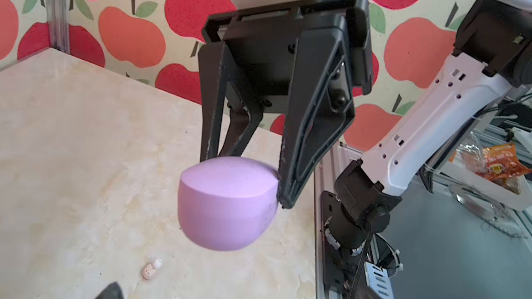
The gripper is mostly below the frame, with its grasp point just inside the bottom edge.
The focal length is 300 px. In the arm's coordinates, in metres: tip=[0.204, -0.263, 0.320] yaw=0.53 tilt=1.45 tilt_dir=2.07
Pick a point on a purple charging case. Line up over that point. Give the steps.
Purple charging case: pixel (225, 204)
Going straight down, the gripper lands: below the image
Gap right in the image ≈ -0.007 m
Gap up in the image ≈ 0.030 m
Image right, in the arm's axes = (cos(yaw), sin(yaw)) = (cos(0.53), sin(0.53)) = (0.863, 0.506)
Image up, in the arm's axes = (-sin(yaw), cos(yaw)) = (-0.506, 0.863)
Move = gap right × image right + gap up × image up = -0.007 × (0.863, 0.506) + 0.030 × (-0.506, 0.863) = (-0.021, 0.022) m
Target = tip + move = (0.204, -0.263) + (-0.021, 0.022) = (0.183, -0.241) m
Length of the move = √((-0.021)² + 0.022²) = 0.030 m
Lined up before the move (within 0.02 m)? 0.030 ≥ 0.02, so no
